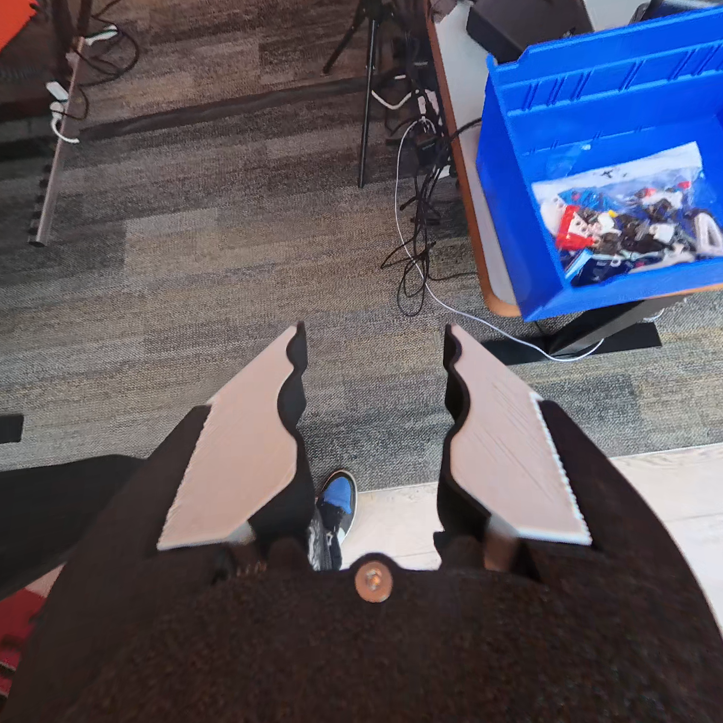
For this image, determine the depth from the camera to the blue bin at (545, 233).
23.6 centimeters
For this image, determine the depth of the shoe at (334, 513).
84.4 centimeters
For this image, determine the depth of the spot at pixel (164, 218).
123.2 centimeters
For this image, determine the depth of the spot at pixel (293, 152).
124.0 centimeters
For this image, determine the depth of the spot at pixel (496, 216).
33.8 centimeters
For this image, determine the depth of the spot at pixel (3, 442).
109.6 centimeters
